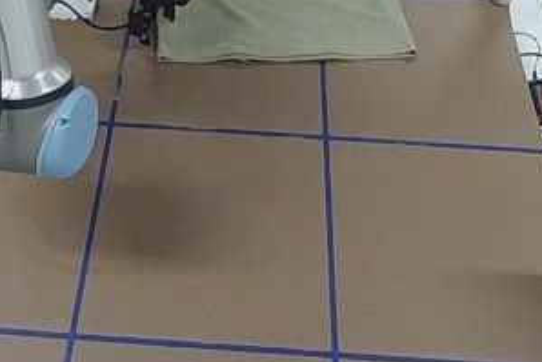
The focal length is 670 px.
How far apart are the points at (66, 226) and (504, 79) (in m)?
0.879
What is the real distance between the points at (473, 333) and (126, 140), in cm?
65.8
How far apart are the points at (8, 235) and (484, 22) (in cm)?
104.0
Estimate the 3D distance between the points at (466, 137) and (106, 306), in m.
0.715
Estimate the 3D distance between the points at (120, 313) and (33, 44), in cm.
46.6
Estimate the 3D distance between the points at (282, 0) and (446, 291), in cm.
69.7
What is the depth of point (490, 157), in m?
1.207
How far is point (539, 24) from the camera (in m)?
1.549
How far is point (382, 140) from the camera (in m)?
1.232
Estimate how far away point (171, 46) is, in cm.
134.6
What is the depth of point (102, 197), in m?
1.158
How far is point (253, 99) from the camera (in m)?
1.285
